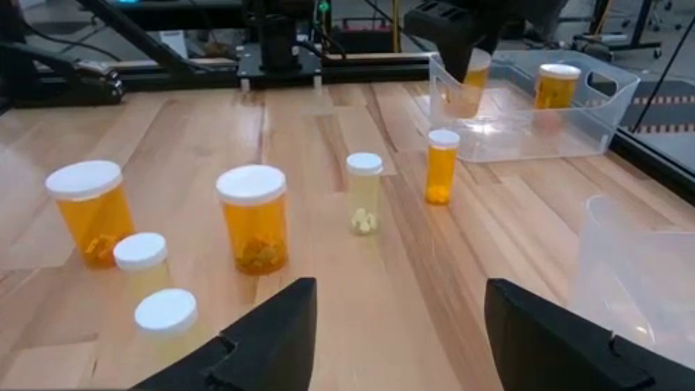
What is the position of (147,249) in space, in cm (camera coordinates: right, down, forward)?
(-11.0, 3.0, 25.1)

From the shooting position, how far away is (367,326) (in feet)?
0.931

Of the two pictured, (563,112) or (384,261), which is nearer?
(384,261)

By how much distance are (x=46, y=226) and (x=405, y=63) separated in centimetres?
57.2

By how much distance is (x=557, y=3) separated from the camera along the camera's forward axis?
39.0cm

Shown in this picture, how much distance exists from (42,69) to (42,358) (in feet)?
1.727

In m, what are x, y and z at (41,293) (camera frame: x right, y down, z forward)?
(-0.210, 0.068, 0.313)

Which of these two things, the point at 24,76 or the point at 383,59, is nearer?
the point at 24,76

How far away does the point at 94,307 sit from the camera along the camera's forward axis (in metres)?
0.301

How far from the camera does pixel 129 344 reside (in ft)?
0.897

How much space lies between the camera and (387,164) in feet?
1.573

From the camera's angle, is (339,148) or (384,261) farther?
(339,148)

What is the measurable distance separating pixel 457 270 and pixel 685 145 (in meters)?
3.023

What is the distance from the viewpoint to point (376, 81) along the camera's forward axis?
0.738 meters

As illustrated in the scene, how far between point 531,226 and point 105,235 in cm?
33.3

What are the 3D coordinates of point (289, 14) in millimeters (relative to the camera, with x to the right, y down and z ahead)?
(-82, -257, 660)

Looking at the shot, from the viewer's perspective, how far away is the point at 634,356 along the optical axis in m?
0.064

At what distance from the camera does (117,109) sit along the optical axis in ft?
2.057

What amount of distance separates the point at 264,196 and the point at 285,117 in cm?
32.0

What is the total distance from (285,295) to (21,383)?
245 mm

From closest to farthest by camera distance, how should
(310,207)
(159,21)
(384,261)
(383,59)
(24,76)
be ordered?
(384,261) < (310,207) < (24,76) < (383,59) < (159,21)

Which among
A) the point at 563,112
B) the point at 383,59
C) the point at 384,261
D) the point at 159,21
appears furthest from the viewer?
the point at 159,21

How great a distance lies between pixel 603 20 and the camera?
13.976 ft
